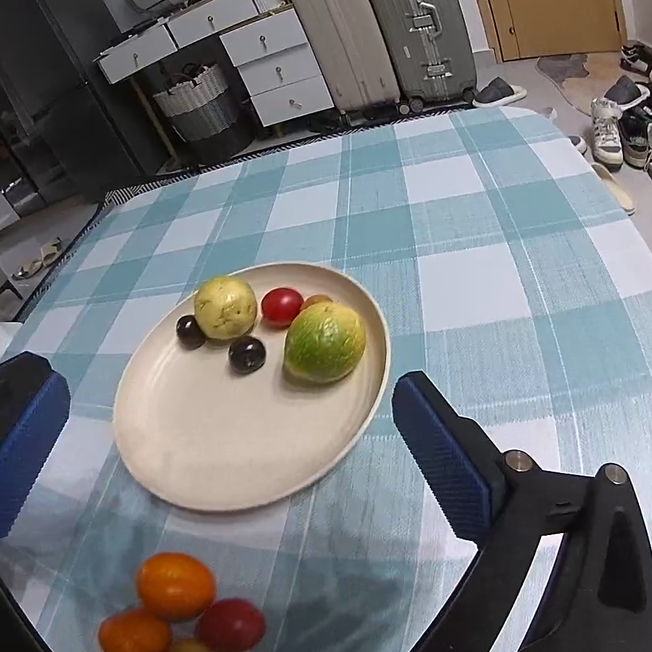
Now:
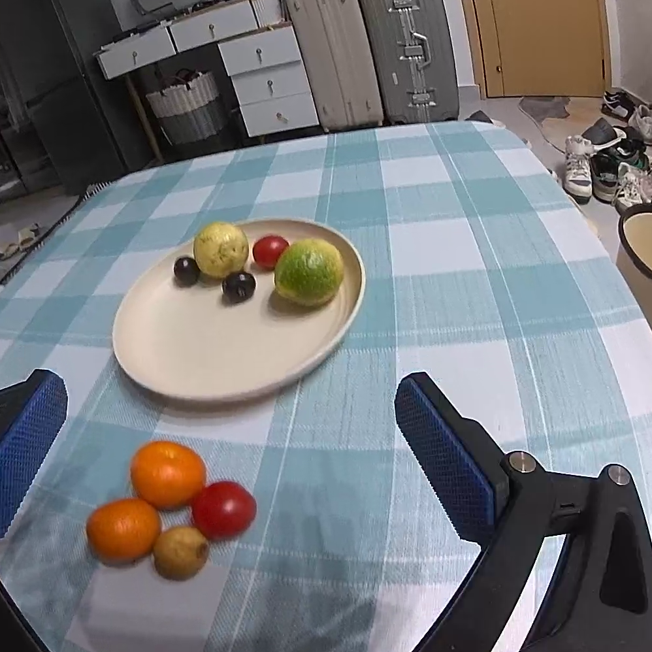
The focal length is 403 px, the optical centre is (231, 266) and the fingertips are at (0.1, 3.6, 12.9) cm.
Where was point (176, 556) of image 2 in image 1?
out of view
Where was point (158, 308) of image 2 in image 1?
[161, 383]
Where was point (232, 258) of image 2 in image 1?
[238, 321]
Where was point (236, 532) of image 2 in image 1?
[245, 648]
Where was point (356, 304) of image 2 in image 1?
[381, 384]
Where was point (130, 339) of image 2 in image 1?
[131, 428]
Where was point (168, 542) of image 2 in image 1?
out of view
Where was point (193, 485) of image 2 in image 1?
[202, 598]
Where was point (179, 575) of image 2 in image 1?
out of view
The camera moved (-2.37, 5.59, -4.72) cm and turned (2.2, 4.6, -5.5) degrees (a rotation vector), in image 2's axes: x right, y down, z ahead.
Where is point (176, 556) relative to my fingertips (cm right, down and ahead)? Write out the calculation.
Match in image 1: out of view, so can't triangulate
Depth: about 15.1 cm
Right of the camera: about -2.6 cm
Down from the camera: about 13.5 cm
Offset = (right, down, depth) - fingertips = (-2.6, 13.5, 15.1) - (0.1, 3.6, 12.9) = (-2.7, 9.9, 2.2) cm
Between the fingers? no
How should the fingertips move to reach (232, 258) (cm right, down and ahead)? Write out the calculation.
Match in image 1: (238, 321)
Lens distortion: small
Without the rotation = (238, 321) rotated by (-2.2, -4.6, 5.5) degrees = (199, 336)
Shift in y = 336 - 258 = 78 px
Pixels from centre = 336 - 266 = 70 px
Depth = (focal length * move down - pixels from centre * move ahead) / shift = (403 * 5.59 - 70 * (-4.72)) / 78 = (2252.77 - (-330.4)) / 78 = 2583.17 / 78 = 33.1 cm
Right of the camera = (x - centre x) * depth / focal length = (232 - 231) * 33.1 / 403 = 0.1 cm
Down from the camera = (y - centre y) * depth / focal length = (258 - 266) * 33.1 / 403 = -0.7 cm
Offset = (right, down, depth) - fingertips = (0.1, -0.7, 33.1) - (0.1, 3.6, 12.9) = (0.0, -4.3, 20.2) cm
Between the fingers? no
